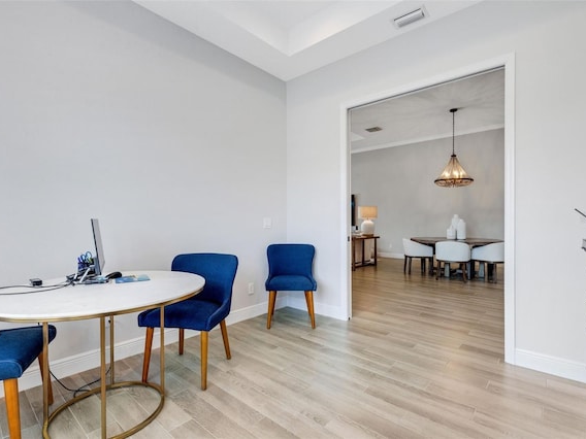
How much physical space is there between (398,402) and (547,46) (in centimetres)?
264

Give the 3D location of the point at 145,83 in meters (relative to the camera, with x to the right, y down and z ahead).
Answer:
(-1.25, -1.15, 2.59)

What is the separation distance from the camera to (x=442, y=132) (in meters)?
7.09

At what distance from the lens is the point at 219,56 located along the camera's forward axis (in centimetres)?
316

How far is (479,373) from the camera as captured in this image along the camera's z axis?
88.1 inches

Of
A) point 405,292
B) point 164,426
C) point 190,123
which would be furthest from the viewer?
point 405,292

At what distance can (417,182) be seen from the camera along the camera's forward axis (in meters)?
7.89

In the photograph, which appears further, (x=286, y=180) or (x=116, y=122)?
(x=286, y=180)

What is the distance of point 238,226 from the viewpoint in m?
3.38

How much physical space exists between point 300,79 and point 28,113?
108 inches

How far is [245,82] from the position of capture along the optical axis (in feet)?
11.2

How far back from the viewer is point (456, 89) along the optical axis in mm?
4625

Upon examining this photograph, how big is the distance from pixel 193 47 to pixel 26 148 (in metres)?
1.71

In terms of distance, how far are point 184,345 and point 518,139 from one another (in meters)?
3.17

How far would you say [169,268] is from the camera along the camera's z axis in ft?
8.96

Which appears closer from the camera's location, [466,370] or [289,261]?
[466,370]

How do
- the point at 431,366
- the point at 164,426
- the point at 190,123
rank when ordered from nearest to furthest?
the point at 164,426 → the point at 431,366 → the point at 190,123

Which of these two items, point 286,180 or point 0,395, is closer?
point 0,395

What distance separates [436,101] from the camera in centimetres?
512

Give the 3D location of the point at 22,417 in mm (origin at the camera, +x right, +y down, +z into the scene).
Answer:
(-1536, 1126, 1712)

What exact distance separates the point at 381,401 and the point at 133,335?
1975 mm

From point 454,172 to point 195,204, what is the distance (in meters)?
4.98

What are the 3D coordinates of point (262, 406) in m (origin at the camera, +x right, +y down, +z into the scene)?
(-0.18, 1.12, 1.84)
